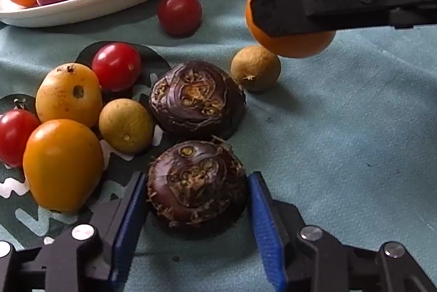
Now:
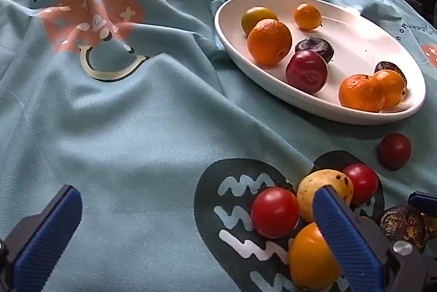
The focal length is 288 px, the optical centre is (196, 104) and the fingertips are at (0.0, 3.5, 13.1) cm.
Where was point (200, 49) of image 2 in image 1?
out of view
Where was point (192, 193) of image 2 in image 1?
out of view
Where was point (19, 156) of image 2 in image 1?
out of view
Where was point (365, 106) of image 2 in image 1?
out of view
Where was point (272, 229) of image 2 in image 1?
[11, 156]
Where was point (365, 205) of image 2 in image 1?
[144, 87]
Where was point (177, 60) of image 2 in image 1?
out of view
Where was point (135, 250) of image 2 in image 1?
out of view
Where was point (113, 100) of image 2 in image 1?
out of view
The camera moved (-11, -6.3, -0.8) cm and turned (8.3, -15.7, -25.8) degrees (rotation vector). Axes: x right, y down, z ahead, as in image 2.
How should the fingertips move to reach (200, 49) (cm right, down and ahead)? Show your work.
In image 1: out of view, so can't triangulate
Depth ≈ 27.5 cm
Right of the camera = (x − centre x) × depth ÷ focal length = (200 − 196) × 27.5 ÷ 288 = 0.4 cm
Down from the camera = (y − centre y) × depth ÷ focal length = (49 − 104) × 27.5 ÷ 288 = -5.3 cm
From the fingertips = (right, down, depth) − fingertips = (0.4, -5.3, 27.5) − (0.0, 3.5, 13.1) = (0.4, -8.8, 14.4) cm
Between the fingers? no
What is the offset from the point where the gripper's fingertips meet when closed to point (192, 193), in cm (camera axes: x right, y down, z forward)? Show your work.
In image 1: out of view, so can't triangulate
Depth ≈ 18.1 cm
Right of the camera = (x − centre x) × depth ÷ focal length = (192 − 196) × 18.1 ÷ 288 = -0.3 cm
Down from the camera = (y − centre y) × depth ÷ focal length = (193 − 104) × 18.1 ÷ 288 = 5.6 cm
From the fingertips = (right, down, depth) − fingertips = (-0.3, 5.6, 18.1) − (0.0, 3.5, 13.1) = (-0.3, 2.1, 5.0) cm
Between the fingers? no
